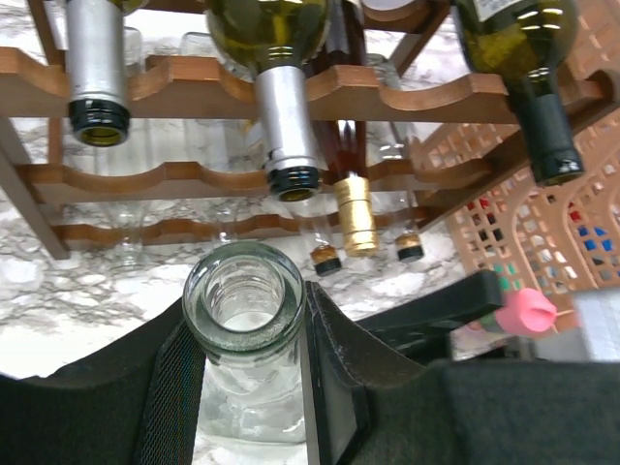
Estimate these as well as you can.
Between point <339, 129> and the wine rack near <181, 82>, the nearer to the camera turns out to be the wine rack near <181, 82>.
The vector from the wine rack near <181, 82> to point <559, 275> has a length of 51.2 centimetres.
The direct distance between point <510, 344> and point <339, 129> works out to 21.7 centimetres.
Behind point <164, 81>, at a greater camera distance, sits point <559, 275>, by 32.7 centimetres.
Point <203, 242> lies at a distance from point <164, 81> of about 25.8 centimetres.
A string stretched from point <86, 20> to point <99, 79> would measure 3.4 centimetres.
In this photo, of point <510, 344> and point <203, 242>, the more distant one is point <203, 242>.
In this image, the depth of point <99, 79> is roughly 19.2 centimetres.
